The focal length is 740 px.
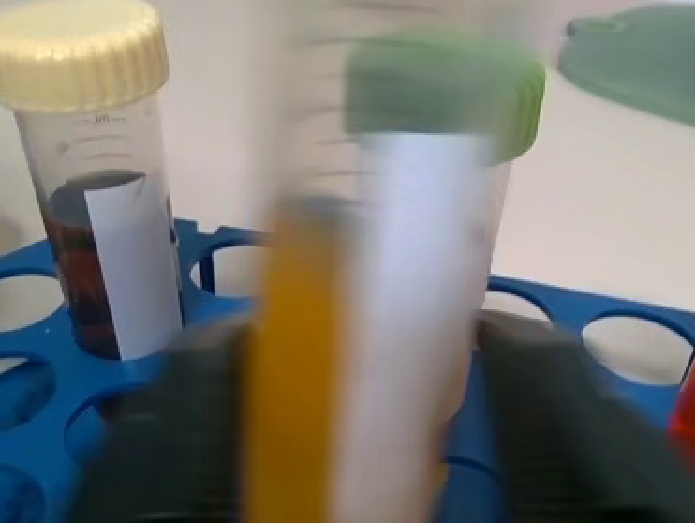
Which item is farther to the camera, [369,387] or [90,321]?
[90,321]

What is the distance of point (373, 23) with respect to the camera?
0.085 m

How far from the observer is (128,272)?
15.4 centimetres

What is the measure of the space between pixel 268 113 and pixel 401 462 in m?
0.320

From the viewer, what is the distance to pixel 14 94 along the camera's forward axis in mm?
129

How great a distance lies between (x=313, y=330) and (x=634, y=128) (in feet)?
1.124

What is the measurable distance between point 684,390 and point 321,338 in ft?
0.313

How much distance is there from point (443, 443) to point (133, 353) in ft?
0.282

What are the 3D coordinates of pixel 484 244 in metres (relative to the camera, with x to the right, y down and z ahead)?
(0.018, -0.002, 0.100)

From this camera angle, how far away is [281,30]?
508 mm

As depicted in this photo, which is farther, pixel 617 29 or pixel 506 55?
pixel 617 29

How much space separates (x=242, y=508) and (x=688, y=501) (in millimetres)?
50

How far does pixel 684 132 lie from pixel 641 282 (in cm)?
14.8

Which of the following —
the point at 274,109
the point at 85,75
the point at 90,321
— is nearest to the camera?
the point at 85,75

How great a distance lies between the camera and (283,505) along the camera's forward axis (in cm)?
10.2

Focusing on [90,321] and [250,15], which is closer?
[90,321]

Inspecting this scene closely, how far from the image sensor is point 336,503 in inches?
3.98

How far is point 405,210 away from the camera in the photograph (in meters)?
0.088

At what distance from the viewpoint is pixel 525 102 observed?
0.372ft

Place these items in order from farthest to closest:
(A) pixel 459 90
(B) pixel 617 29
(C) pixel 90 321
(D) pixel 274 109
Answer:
(B) pixel 617 29, (D) pixel 274 109, (C) pixel 90 321, (A) pixel 459 90

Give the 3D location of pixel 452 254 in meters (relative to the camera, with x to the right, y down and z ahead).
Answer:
(0.013, -0.001, 0.092)

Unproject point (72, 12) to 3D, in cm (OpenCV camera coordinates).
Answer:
(-5.1, -4.6, 13.7)

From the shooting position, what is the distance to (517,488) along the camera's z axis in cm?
9.5
